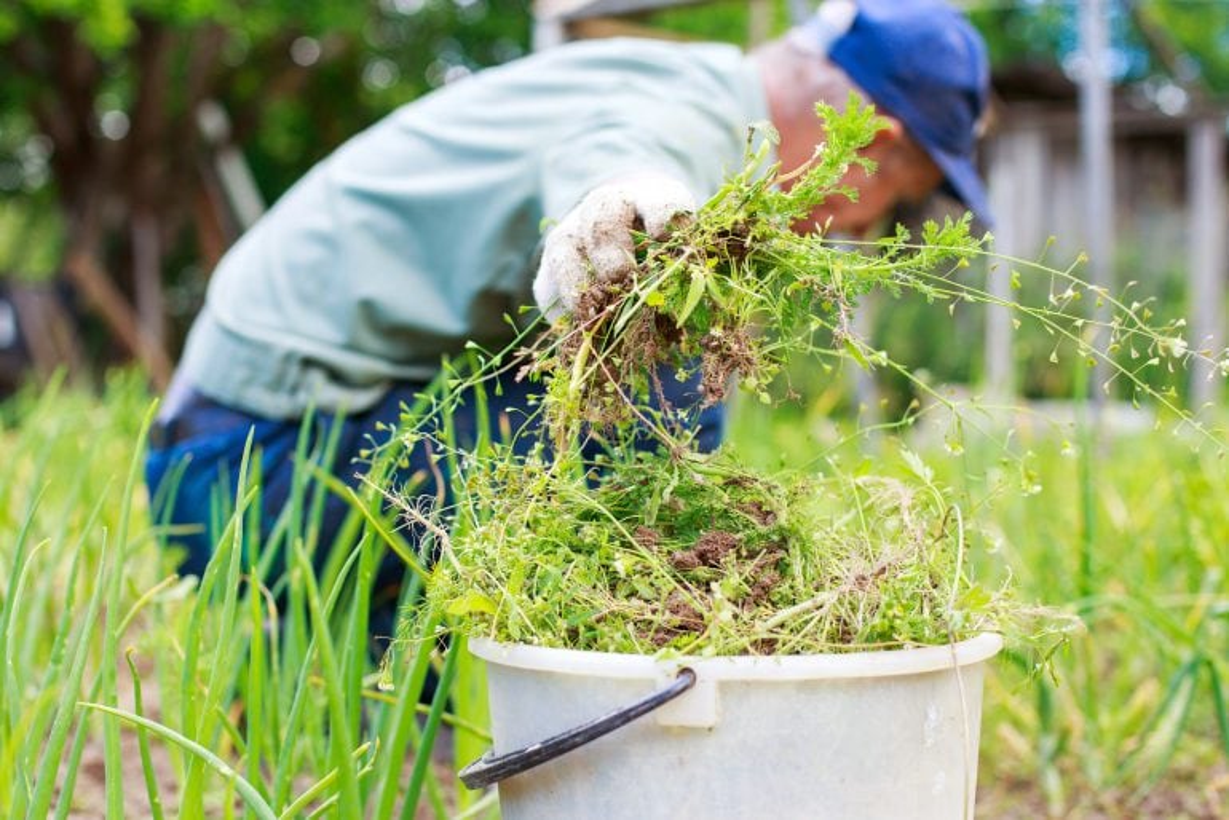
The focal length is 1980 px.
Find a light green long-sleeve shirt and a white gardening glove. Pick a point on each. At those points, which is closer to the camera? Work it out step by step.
Light green long-sleeve shirt: pixel (454, 217), depth ≈ 181.2 cm
White gardening glove: pixel (605, 236), depth ≈ 116.5 cm
Depths: 116.5 < 181.2
Closer to the camera: white gardening glove
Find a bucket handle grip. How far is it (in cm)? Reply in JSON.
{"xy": [570, 737], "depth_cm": 107.4}
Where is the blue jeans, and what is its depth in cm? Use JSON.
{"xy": [222, 441], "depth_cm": 195.4}
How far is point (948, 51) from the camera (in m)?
1.92
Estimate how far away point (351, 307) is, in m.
1.86
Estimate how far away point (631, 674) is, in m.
1.07
